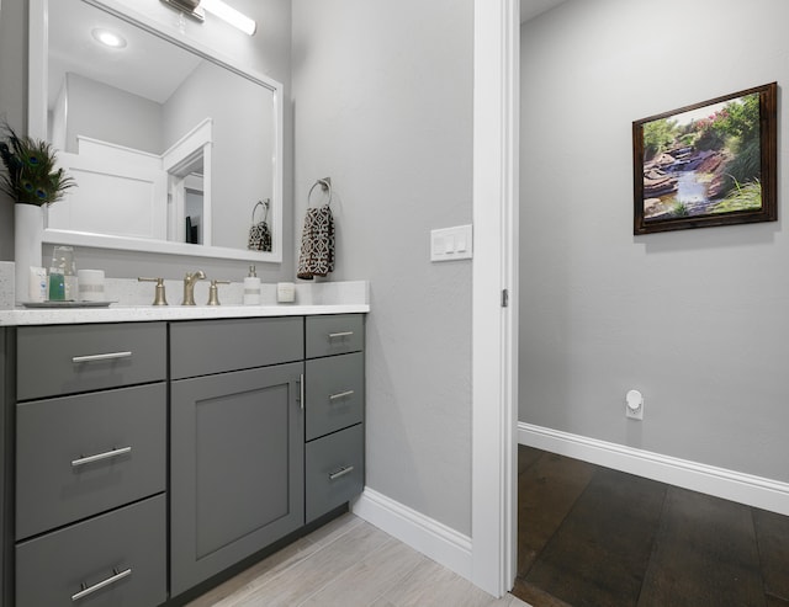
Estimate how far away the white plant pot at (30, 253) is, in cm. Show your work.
Edges: (28, 204), (28, 301)
Physical size: about 29.2 cm
Apparent size = 301 - 204 = 97 px
Focal length: about 380 px
Distance = focal length * physical size / apparent size = 380 * 29.2 / 97 = 114.4 cm
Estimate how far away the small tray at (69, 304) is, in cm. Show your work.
Edges: (21, 304), (112, 304)
Physical size: about 24.1 cm
Apparent size = 112 - 21 = 91 px
Distance = focal length * physical size / apparent size = 380 * 24.1 / 91 = 100.6 cm
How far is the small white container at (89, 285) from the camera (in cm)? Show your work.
Edges: (91, 269), (91, 301)
Physical size: about 10.5 cm
Apparent size = 301 - 269 = 32 px
Distance = focal length * physical size / apparent size = 380 * 10.5 / 32 = 124.7 cm
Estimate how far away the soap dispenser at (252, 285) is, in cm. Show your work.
Edges: (252, 265), (252, 305)
Physical size: about 17.4 cm
Apparent size = 305 - 265 = 40 px
Distance = focal length * physical size / apparent size = 380 * 17.4 / 40 = 165.3 cm
